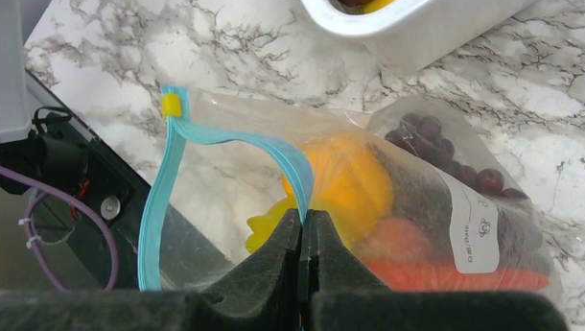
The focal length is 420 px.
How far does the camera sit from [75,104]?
0.590 m

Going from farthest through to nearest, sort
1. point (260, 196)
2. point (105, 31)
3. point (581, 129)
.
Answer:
point (105, 31)
point (260, 196)
point (581, 129)

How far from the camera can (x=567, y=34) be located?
33.5 cm

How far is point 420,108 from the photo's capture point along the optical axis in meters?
0.374

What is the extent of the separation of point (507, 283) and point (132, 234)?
0.402 meters

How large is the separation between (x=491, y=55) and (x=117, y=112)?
446mm

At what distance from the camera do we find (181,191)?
48.2 centimetres

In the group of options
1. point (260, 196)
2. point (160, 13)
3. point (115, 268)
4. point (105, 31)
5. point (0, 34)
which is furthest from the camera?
point (105, 31)

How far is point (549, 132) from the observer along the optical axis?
32.7 centimetres

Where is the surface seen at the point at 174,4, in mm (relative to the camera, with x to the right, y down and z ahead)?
(-150, -206, 542)

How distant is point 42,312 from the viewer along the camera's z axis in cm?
3.5

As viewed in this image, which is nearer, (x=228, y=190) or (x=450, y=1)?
(x=450, y=1)

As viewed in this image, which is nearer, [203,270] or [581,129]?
[581,129]

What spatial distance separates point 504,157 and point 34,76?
0.648 m

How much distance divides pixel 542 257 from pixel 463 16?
191 mm

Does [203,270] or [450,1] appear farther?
[203,270]

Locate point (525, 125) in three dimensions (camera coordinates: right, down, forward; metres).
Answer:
(0.198, -0.034, 0.337)

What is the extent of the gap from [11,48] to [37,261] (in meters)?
0.309

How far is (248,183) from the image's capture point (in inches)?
17.54

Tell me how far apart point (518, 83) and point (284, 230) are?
314 mm

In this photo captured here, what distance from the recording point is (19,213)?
59.4 centimetres

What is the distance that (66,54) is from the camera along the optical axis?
617mm

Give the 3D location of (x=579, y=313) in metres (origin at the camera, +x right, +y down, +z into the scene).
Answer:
(0.219, 0.113, 0.297)
